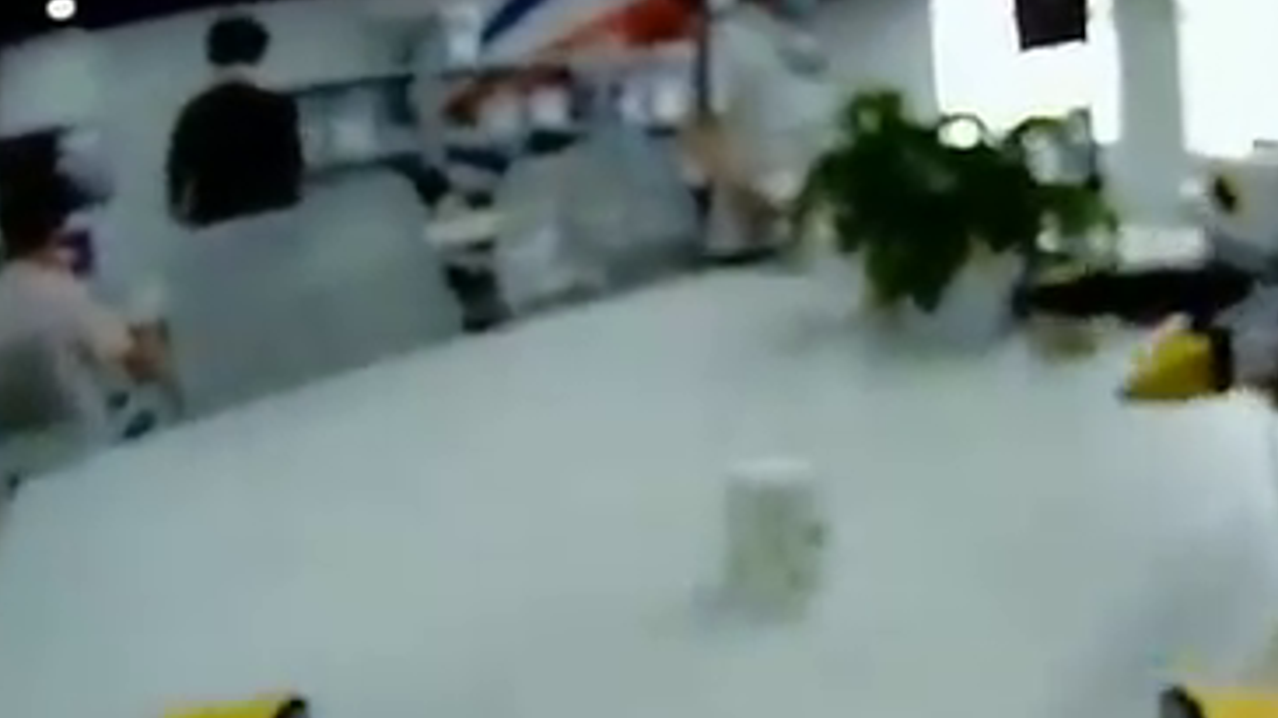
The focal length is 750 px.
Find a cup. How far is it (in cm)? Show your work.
Pixel: (775, 520)
Edges: (726, 539), (824, 539)
Span in the image = 824 - 726 = 98 px
Real span ≈ 5.4 cm
Distance from the camera = focal length × real span / span in the image = 750 × 5.4 / 98 = 41.3 cm
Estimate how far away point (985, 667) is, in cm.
34.5
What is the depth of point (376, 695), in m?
0.355
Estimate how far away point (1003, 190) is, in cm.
75.2
